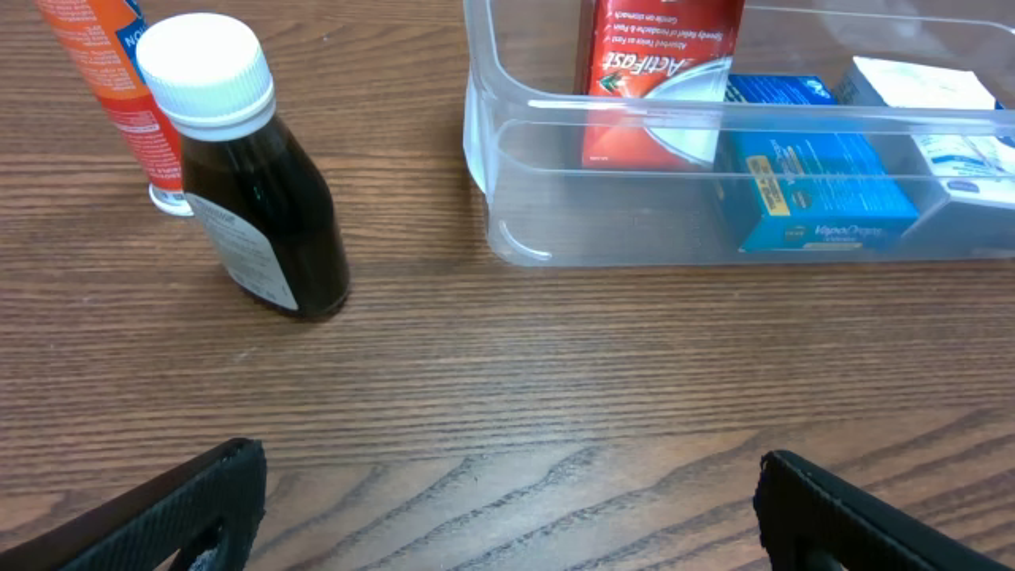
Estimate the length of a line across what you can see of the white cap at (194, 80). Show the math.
Real span ~ 2.9 cm
Edge pixels: (155, 97), (262, 54)
Apparent span = sqrt((262 - 155)**2 + (97 - 54)**2) = 115 px
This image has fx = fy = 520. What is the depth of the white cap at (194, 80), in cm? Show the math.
Distance from the camera = focal length * real span / apparent span = 520 * 2.9 / 115 = 13.1 cm
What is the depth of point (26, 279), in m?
0.21
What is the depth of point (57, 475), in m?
0.17
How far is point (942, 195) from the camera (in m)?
0.24
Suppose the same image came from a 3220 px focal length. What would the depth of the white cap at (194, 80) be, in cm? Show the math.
Distance from the camera = focal length * real span / apparent span = 3220 * 2.9 / 115 = 81.2 cm
